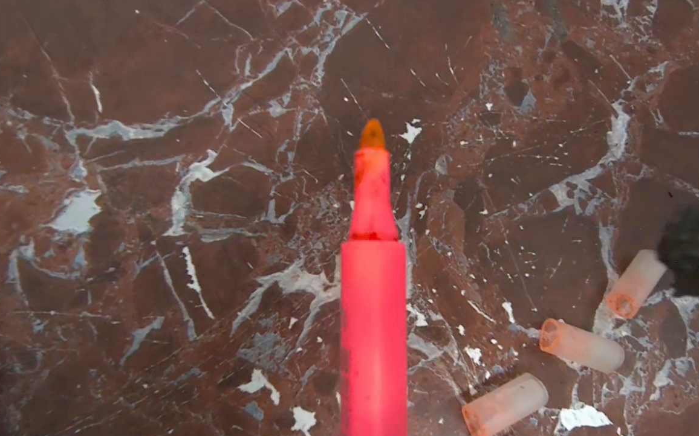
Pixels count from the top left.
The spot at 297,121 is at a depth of 211 mm.
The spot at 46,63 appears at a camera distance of 202 mm.
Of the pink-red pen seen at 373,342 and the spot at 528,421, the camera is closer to the pink-red pen seen at 373,342.
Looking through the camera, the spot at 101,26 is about 212 mm away.
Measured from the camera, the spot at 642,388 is 189 mm away.
